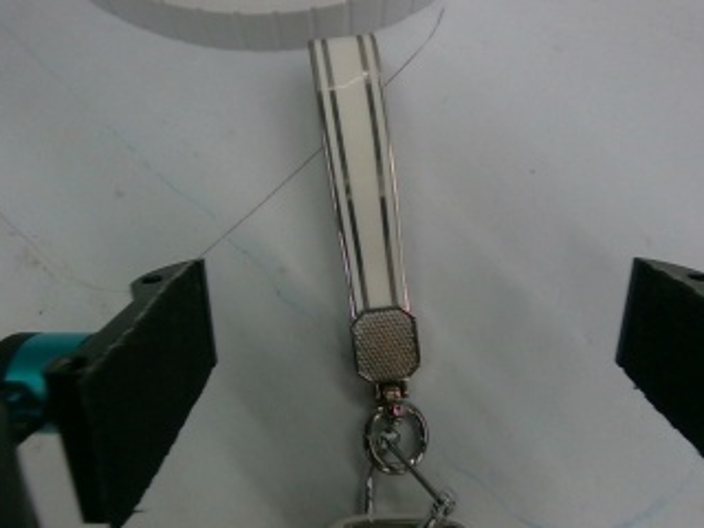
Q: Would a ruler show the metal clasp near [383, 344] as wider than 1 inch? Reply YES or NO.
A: NO
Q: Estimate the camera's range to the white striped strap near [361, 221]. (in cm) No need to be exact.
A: 12 centimeters
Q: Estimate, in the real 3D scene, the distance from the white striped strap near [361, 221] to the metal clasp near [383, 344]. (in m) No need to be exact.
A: 0.03 meters
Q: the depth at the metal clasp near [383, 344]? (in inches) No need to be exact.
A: 5 inches
